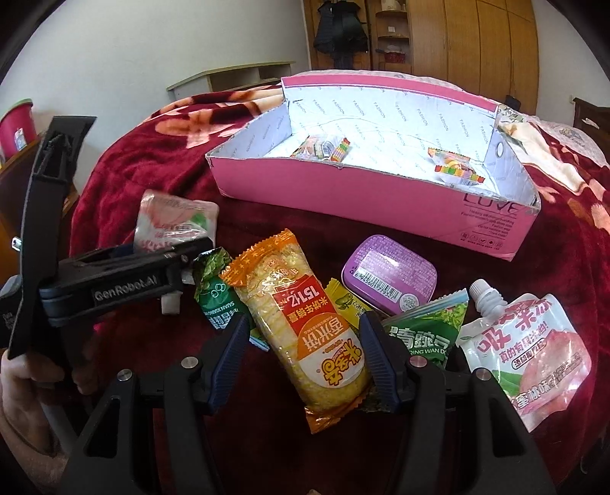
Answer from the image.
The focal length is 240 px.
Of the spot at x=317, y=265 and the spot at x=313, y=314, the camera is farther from the spot at x=317, y=265.
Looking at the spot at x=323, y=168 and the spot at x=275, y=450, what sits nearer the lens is the spot at x=275, y=450.
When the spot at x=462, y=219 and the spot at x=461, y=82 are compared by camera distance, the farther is the spot at x=461, y=82.
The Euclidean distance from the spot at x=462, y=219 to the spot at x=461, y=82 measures 113 inches.
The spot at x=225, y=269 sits 5 inches from the camera.
